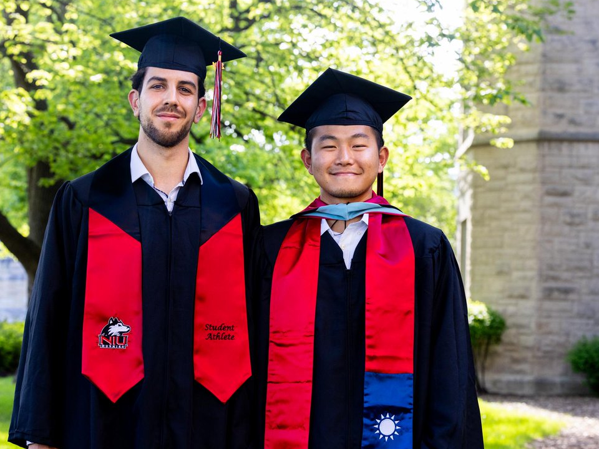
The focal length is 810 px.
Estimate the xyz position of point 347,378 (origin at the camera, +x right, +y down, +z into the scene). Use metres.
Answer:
(0.17, 0.55, 2.91)

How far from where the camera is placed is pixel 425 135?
1160 centimetres

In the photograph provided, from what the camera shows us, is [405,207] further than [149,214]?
Yes

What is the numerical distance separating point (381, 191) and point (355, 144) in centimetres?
33

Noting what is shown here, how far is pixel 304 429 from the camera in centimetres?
289

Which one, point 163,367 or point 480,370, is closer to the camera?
point 163,367

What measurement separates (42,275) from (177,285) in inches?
18.5

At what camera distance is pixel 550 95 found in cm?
1231

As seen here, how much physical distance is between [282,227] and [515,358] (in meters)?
9.68

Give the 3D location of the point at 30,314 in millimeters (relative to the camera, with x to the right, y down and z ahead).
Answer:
(-960, 322, 2850)

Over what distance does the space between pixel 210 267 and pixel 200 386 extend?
42cm

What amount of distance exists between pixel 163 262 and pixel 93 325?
32 centimetres

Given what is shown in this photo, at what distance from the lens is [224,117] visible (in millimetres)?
9081

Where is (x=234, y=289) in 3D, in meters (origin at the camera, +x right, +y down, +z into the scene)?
(-0.23, 0.23, 2.91)

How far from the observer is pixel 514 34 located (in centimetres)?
1162

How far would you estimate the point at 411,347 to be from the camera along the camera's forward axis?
115 inches

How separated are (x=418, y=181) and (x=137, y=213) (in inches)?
345

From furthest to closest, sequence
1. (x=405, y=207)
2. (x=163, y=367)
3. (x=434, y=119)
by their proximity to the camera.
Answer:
(x=405, y=207), (x=434, y=119), (x=163, y=367)

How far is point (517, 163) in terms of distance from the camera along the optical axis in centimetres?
1235

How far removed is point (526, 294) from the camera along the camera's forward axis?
12.1m

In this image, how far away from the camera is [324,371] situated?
2.92 metres

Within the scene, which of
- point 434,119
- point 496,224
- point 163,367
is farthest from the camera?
point 496,224
